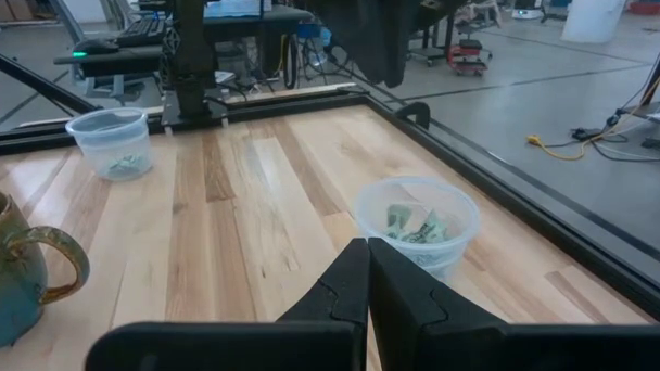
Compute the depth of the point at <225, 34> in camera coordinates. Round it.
116 cm

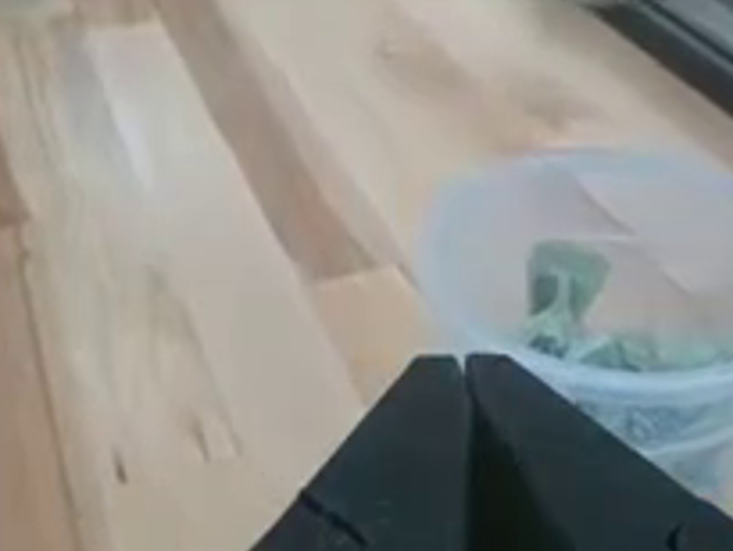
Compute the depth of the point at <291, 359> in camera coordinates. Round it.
41 cm

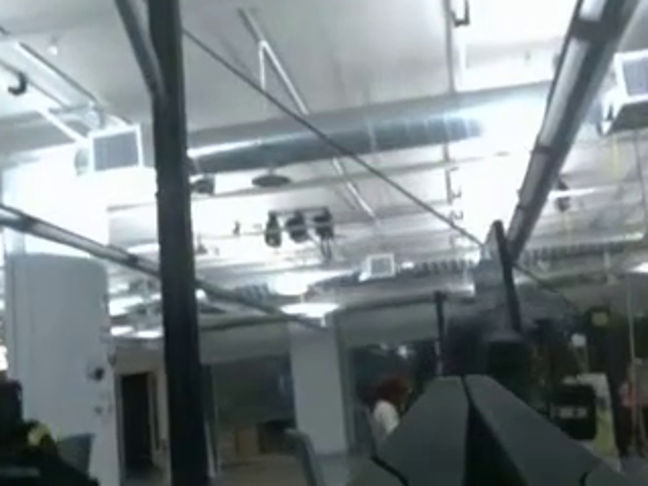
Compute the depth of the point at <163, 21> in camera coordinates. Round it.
95 cm

